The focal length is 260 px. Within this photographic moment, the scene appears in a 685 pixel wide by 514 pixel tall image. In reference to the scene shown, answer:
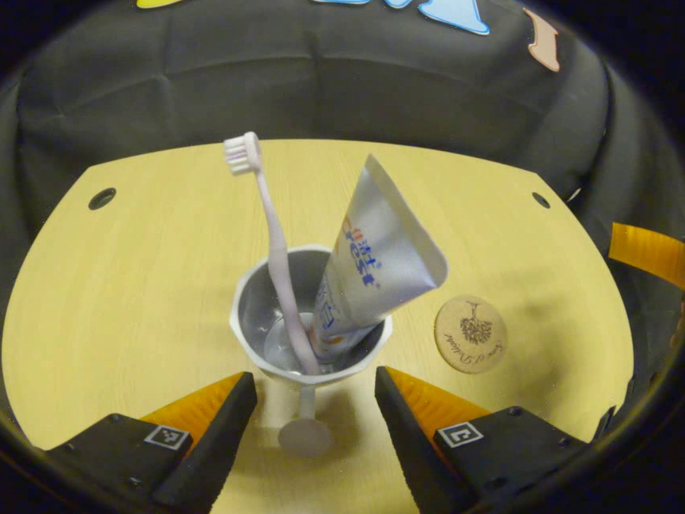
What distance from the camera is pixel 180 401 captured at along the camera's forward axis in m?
0.086

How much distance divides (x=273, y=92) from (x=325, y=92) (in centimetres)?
10.3

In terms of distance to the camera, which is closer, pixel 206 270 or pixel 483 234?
pixel 206 270

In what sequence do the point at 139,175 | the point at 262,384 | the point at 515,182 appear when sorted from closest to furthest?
the point at 262,384
the point at 139,175
the point at 515,182

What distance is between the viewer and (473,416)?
0.256 feet

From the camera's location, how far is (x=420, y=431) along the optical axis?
0.075m

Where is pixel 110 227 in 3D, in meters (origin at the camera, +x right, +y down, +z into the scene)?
(-0.342, -0.053, 0.261)

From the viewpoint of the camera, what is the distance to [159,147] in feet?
1.389

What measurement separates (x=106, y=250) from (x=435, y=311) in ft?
1.413

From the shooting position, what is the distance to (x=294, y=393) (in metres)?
0.190

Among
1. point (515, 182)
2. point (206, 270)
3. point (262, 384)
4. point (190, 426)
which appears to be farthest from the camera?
point (515, 182)

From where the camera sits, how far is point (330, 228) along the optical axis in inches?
12.45

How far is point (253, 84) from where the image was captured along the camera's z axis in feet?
1.189

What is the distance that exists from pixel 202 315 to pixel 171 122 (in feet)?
1.590

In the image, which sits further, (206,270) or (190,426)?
(206,270)

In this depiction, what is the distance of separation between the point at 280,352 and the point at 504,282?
30.3cm

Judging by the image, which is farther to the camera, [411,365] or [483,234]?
[483,234]

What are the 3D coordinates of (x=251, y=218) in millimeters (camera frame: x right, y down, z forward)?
(-115, -57, 307)

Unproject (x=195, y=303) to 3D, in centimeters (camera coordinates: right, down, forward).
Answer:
(-14.7, 5.4, 22.4)

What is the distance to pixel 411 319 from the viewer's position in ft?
0.828

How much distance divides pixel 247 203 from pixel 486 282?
342 mm

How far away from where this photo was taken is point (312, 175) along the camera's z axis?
382mm

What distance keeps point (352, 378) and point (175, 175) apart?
43.2 cm
